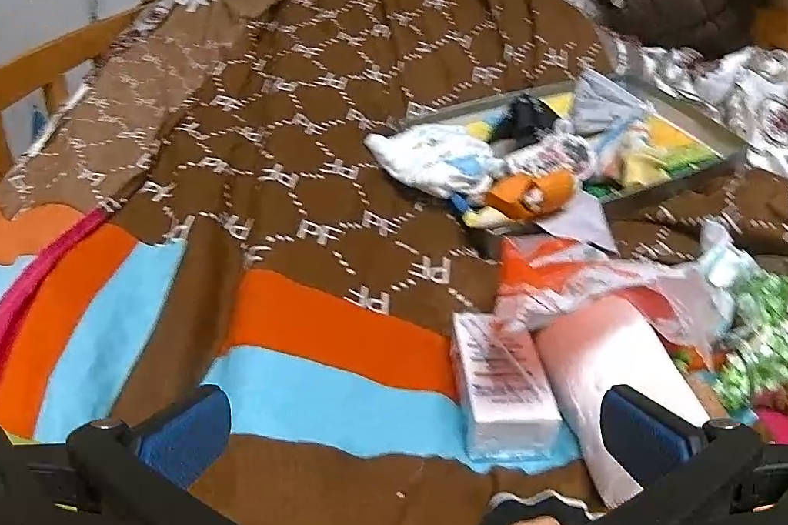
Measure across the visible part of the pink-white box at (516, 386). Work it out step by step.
Physical size ≈ 5.5 cm
Endpoints: (460, 394), (548, 383)
Size in the image = √((548 - 460)² + (394 - 383)²) = 89 px
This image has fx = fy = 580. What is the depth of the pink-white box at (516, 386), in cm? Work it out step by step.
Distance = focal length · physical size / size in the image = 580 · 5.5 / 89 = 35.8 cm
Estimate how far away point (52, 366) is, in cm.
29.0
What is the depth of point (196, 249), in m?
0.422
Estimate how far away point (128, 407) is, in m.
0.297
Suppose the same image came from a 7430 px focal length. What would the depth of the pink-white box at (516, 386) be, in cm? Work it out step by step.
Distance = focal length · physical size / size in the image = 7430 · 5.5 / 89 = 459.2 cm
